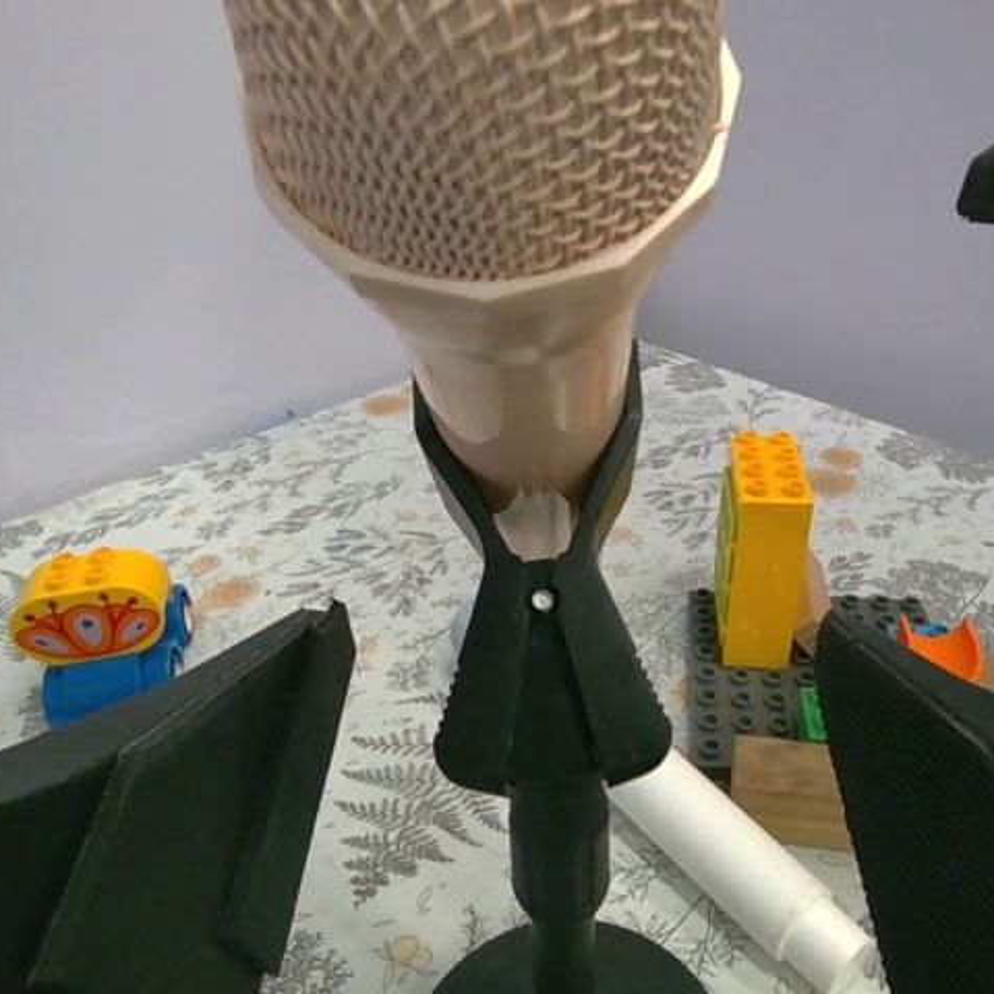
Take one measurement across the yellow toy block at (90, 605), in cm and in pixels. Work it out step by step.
Actual span ≈ 4.6 cm
Edges: (83, 556), (98, 657)
Span in pixels = √((98 − 83)² + (657 − 556)²) = 102 px
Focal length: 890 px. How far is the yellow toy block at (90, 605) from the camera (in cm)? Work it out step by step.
Distance from the camera = focal length × actual span ÷ span in pixels = 890 × 4.6 ÷ 102 = 40.1 cm
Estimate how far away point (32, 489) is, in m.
0.591
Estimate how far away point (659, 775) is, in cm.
35.4
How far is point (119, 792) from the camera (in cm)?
7.8
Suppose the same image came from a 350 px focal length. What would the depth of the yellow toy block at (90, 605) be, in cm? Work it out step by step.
Distance from the camera = focal length × actual span ÷ span in pixels = 350 × 4.6 ÷ 102 = 15.8 cm
